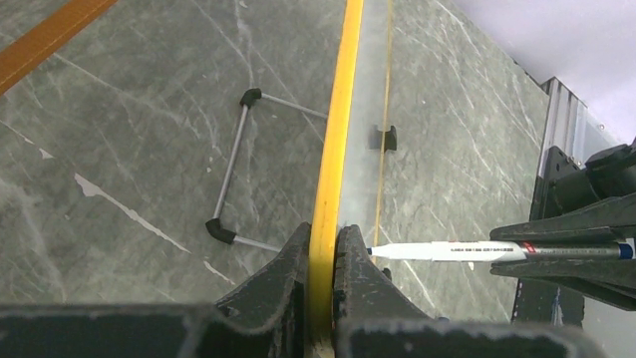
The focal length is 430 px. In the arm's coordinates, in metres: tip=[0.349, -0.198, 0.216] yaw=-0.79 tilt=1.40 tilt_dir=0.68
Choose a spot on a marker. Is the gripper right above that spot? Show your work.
Marker: at (483, 251)
Going straight down, the gripper lands at: (193, 323)
Error right in the picture ~ 0.091 m
Error up in the picture ~ 0.012 m
Picture right, in the arm's axes = (cos(yaw), sin(yaw)) = (cos(-0.79), sin(-0.79)) = (0.704, -0.710)
Picture up, in the arm's axes = (-sin(yaw), cos(yaw)) = (0.710, 0.704)
Move = error right * picture right + error up * picture up = 0.091 * (0.704, -0.710) + 0.012 * (0.710, 0.704) = (0.073, -0.056) m
Target = tip + move = (0.349, -0.198) + (0.073, -0.056) = (0.422, -0.254) m
Distance to move = sqrt(0.073**2 + (-0.056)**2) = 0.092 m
Lined up (within 0.02 m)? 0.092 >= 0.02, so no
